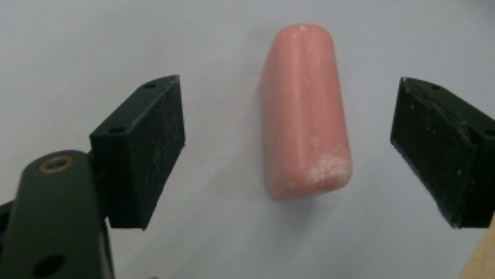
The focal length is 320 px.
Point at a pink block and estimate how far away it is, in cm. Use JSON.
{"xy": [305, 121], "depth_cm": 12.8}
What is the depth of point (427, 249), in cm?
16.8
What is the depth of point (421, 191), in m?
0.180
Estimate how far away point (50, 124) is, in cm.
16.1
